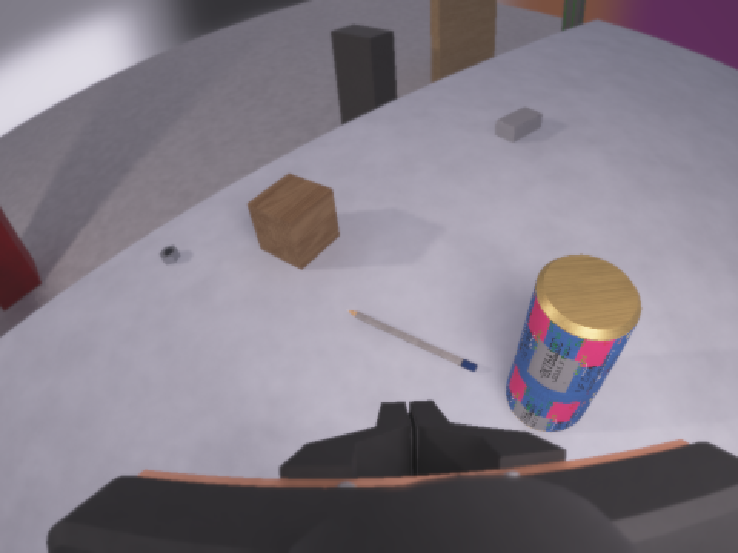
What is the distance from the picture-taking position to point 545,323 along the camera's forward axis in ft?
0.792

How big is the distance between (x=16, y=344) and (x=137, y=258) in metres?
0.177

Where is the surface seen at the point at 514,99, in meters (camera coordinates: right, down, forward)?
(0.237, -0.290, 0.690)

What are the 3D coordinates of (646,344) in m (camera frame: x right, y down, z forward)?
(0.242, 0.060, 0.349)

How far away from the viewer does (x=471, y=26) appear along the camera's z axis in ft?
7.808

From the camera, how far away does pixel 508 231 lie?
463mm

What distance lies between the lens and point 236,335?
39.5cm

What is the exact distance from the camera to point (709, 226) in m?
0.447

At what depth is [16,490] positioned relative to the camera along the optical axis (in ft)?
0.939

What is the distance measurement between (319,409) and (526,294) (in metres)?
0.210

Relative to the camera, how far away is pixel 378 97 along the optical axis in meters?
1.917

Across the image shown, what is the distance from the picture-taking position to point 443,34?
2.256 metres

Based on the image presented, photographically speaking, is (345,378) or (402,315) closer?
(345,378)

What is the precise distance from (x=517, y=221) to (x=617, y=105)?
1.339 feet

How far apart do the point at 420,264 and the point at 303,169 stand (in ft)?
0.748
